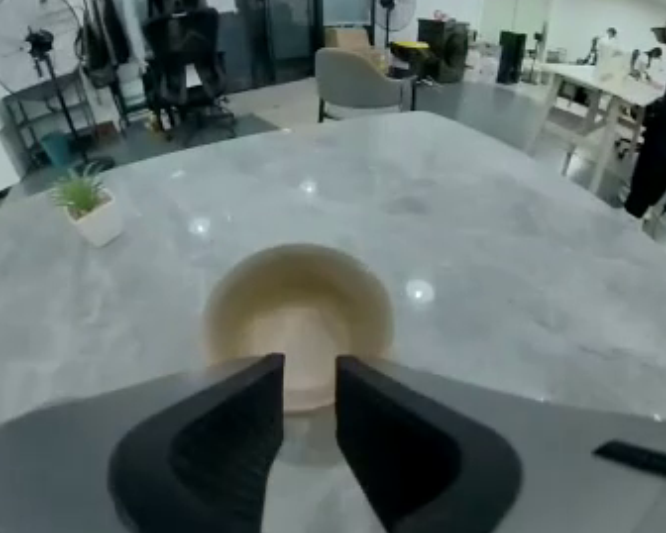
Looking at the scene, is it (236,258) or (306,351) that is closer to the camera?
(306,351)

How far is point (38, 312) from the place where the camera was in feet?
0.73

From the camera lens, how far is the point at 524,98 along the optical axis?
349.4cm

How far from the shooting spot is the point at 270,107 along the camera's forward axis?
8.713ft

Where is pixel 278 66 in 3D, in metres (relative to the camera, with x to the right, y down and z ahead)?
(-0.670, -2.516, 3.187)

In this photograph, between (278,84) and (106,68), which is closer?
(106,68)

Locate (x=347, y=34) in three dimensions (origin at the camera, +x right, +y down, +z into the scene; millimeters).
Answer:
(225, -2781, 2940)

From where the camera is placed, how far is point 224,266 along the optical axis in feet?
0.90

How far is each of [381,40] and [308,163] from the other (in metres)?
4.33

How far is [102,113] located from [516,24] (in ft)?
24.86

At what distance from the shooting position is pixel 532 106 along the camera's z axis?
3.23 metres

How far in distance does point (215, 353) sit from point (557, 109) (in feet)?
15.33

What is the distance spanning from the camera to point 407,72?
315.6 cm

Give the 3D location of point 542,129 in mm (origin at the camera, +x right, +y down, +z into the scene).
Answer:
(1201, -724, 1394)

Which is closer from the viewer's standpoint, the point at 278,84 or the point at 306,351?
the point at 306,351

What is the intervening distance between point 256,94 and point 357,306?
11.761ft

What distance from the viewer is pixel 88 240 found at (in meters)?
0.29

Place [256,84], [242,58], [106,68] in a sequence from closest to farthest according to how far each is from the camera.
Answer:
[106,68], [242,58], [256,84]

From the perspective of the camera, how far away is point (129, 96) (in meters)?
2.49

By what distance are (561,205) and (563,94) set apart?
477.4 cm

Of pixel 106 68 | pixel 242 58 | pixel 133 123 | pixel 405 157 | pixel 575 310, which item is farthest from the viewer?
pixel 242 58

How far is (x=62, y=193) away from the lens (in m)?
0.23

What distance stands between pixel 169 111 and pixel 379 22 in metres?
3.06
